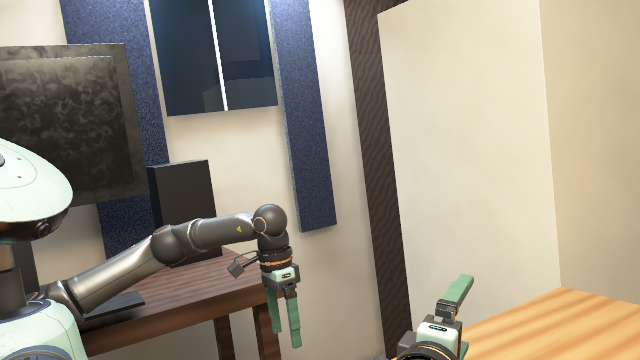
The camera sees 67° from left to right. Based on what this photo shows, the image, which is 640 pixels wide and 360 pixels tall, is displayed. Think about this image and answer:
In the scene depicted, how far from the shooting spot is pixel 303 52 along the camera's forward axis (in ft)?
6.800

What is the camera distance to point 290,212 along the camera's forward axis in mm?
2122

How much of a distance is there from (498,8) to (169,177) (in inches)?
43.09

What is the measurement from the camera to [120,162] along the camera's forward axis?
4.871 ft

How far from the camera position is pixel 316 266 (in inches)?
86.39

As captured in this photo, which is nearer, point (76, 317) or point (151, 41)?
point (76, 317)

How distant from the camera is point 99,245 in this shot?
5.750 feet

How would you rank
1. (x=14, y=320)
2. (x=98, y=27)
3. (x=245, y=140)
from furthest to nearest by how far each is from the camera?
(x=245, y=140) → (x=98, y=27) → (x=14, y=320)

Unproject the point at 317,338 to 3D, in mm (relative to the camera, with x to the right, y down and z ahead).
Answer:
(-11, 717, 2209)

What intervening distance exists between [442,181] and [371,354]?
4.347 ft

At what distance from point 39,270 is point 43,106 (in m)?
0.614

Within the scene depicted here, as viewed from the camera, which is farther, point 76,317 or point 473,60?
point 473,60

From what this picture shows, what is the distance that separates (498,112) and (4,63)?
130.1cm

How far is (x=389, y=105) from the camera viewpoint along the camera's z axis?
1.483 meters

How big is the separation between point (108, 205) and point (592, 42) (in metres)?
1.544

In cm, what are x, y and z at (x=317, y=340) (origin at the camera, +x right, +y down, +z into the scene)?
(-1.1, 72.6, 220.9)

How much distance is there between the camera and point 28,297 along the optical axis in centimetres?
96.0

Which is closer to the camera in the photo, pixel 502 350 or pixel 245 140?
pixel 502 350

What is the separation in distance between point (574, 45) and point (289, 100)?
1.196m

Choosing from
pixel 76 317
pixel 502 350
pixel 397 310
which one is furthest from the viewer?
pixel 397 310

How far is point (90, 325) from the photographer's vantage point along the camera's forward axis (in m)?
1.174

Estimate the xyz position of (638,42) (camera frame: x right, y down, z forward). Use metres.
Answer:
(0.776, -0.335, 1.190)

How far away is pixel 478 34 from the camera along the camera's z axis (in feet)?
3.774
